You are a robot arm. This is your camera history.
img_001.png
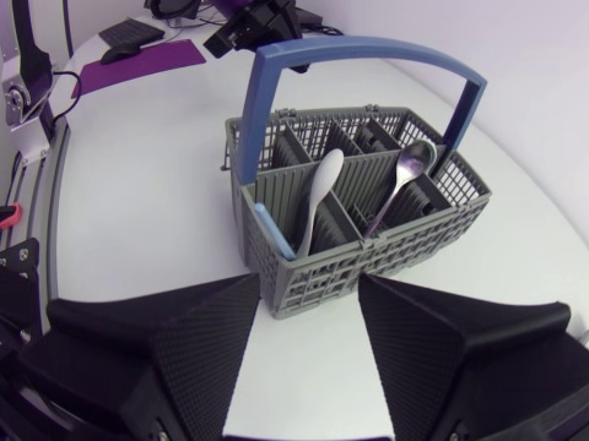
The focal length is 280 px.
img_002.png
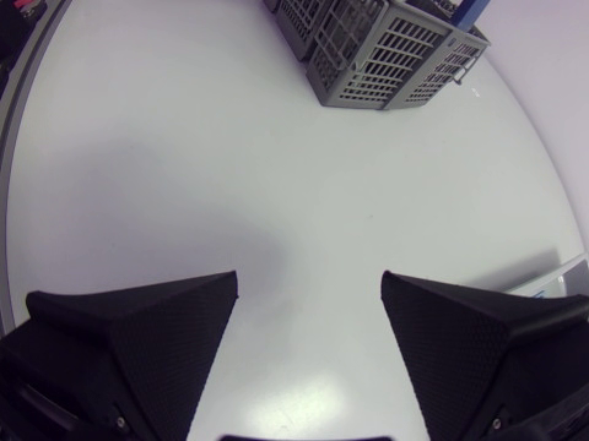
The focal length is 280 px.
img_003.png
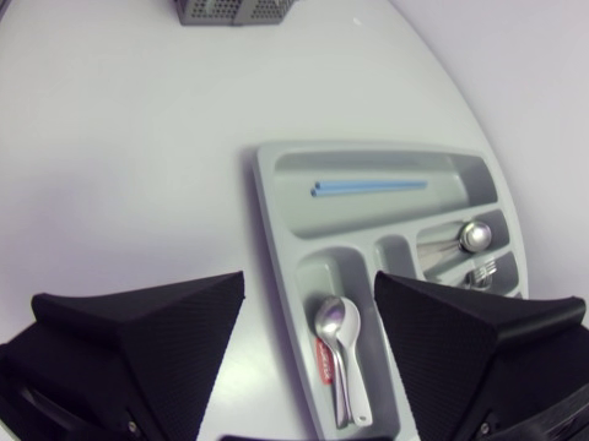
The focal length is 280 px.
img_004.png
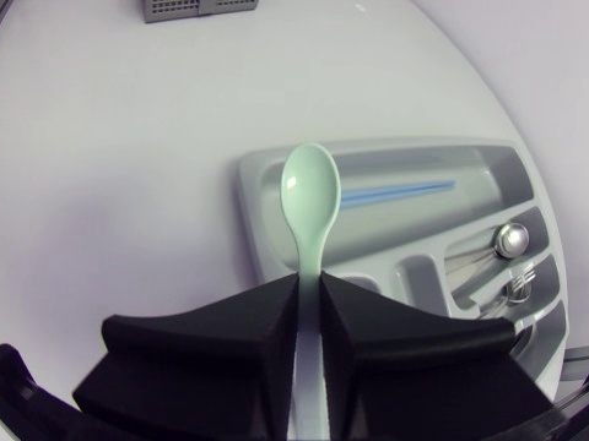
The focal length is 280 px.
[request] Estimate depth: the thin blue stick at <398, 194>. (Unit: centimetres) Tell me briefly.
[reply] Its depth is about 24.6 cm.
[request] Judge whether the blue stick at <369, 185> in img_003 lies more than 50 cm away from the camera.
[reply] nope
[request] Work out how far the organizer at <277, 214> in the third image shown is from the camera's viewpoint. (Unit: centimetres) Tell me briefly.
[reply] Somewhere near 19.9 cm.
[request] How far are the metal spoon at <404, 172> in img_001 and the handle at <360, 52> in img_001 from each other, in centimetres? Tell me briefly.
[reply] About 13.3 cm.
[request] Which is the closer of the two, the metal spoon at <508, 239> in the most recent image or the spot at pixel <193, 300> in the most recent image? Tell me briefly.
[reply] It's the spot at pixel <193, 300> in the most recent image.
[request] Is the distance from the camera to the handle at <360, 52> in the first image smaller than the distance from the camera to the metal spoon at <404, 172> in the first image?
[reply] yep
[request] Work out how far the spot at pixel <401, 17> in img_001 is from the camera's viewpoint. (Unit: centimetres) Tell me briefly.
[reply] Depth: 64.3 cm.
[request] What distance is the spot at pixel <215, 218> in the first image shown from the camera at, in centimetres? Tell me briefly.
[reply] About 30.9 cm.
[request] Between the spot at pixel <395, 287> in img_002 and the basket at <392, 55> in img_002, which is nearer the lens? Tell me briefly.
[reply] Closer: the spot at pixel <395, 287> in img_002
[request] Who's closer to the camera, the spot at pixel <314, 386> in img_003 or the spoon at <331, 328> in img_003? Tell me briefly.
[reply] The spot at pixel <314, 386> in img_003 is closer.
